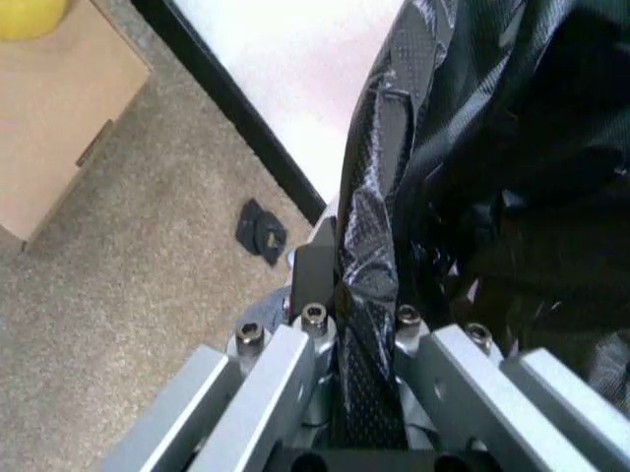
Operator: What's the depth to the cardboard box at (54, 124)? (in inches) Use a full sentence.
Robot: Along the camera's viewing axis, the cardboard box at (54, 124) is 11.2 inches out.
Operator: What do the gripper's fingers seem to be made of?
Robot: They seem to be made of silvery metal.
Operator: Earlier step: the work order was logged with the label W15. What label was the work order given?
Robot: The work order was given the label W15.
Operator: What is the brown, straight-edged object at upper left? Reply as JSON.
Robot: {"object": "cardboard box"}
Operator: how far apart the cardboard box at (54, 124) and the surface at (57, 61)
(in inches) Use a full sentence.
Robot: Measured in 3D, the distance from the cardboard box at (54, 124) to the surface at (57, 61) is 1.8 inches.
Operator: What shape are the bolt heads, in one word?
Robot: Round
